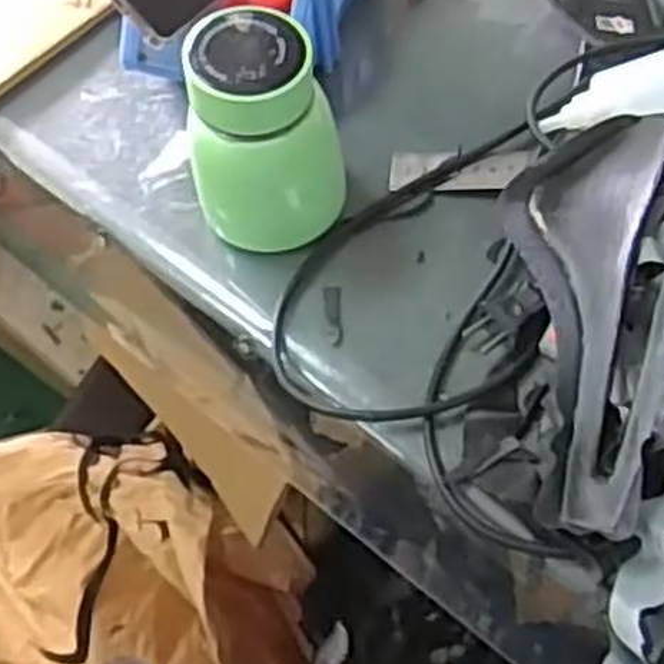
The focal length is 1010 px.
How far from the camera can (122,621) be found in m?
1.139

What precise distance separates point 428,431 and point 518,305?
3.22 inches

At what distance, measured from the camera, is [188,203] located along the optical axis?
0.587 meters

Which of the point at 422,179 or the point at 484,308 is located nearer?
the point at 484,308

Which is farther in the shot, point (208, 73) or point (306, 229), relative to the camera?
point (306, 229)

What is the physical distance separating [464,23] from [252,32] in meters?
0.254

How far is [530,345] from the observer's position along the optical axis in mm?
516

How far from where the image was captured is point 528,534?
1.544 ft

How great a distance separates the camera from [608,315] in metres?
0.493

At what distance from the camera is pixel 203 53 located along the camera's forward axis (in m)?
0.485

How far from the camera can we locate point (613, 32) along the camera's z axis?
2.066ft

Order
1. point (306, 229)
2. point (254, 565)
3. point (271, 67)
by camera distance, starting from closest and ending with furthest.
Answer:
point (271, 67), point (306, 229), point (254, 565)

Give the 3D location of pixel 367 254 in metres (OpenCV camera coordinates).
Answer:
(0.020, -0.044, 0.563)

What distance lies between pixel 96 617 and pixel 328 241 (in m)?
0.709

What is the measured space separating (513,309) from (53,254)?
98.5cm

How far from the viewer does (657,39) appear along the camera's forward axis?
613 mm

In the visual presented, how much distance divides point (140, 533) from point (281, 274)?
52.4 centimetres

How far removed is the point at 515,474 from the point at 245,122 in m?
0.216

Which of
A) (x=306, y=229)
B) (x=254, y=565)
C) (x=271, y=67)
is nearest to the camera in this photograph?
(x=271, y=67)

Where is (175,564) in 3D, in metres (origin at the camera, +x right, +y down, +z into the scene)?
(-0.149, 0.220, 0.990)

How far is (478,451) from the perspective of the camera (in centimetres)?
49.3

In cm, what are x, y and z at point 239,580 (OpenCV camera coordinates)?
(-9.6, 26.0, 109.3)

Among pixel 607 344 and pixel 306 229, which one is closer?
pixel 607 344
